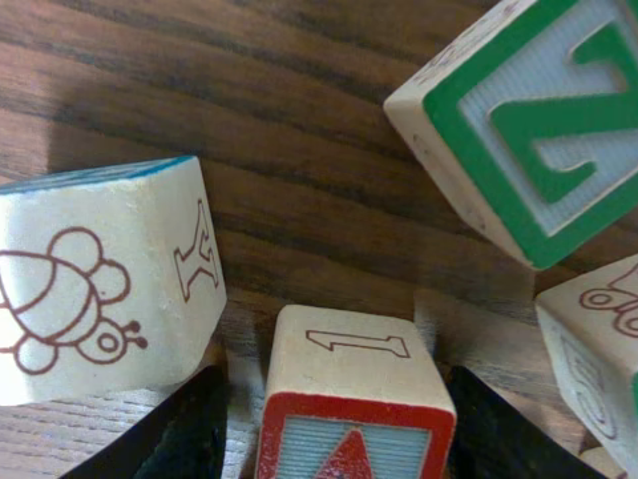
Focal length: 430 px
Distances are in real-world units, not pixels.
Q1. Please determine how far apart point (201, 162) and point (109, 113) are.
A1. 1.9 centimetres

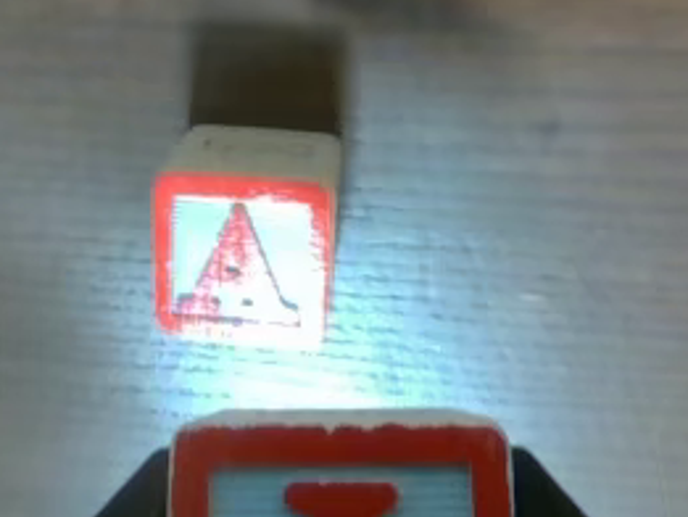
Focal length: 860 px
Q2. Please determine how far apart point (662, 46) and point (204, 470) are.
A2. 11.9 centimetres

